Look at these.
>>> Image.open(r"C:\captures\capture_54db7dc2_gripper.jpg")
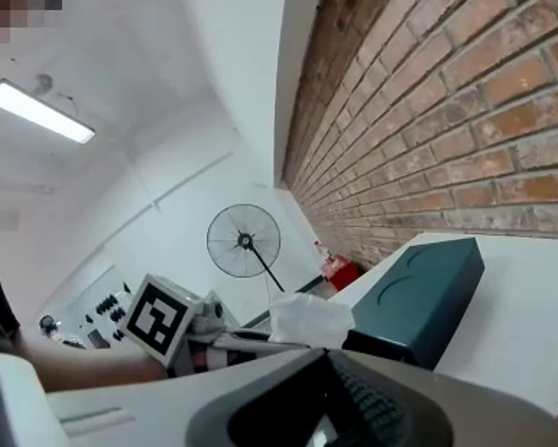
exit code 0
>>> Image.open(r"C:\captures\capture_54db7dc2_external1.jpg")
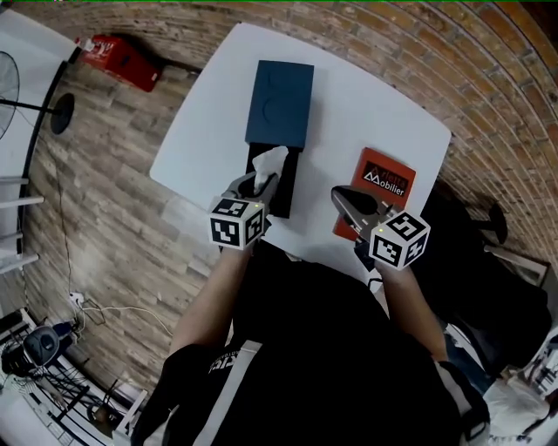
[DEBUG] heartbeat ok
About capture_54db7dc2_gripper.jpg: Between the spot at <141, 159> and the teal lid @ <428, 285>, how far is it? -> 352.7 cm
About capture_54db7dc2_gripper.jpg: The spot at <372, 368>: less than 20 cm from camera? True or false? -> true
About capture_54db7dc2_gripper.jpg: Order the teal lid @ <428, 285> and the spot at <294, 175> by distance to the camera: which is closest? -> the teal lid @ <428, 285>
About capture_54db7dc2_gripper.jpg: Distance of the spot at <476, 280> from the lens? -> 25.8 cm
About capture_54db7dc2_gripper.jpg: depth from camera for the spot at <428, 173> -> 45.9 cm
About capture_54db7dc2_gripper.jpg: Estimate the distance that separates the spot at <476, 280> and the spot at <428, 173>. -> 30.5 cm
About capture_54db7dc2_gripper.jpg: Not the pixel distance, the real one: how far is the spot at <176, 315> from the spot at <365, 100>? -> 65.9 cm
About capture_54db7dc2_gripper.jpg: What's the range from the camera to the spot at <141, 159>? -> 289.4 cm
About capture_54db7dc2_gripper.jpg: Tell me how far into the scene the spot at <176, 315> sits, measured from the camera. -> 18.5 cm
